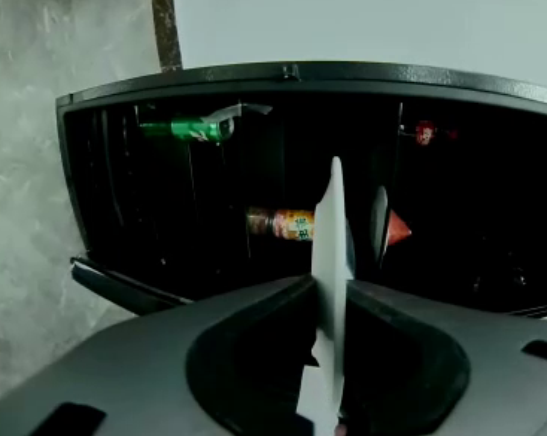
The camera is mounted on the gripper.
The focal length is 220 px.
- What's the distance from my viewpoint to pixel (263,91)? (Unit: mm)
- 219 mm
- Can you tell if pixel (342,93) is more than 120 mm away from the camera?
- Yes
- Tell me how far into the scene pixel (151,133) sits, measured from the camera. (Unit: mm)
- 425 mm
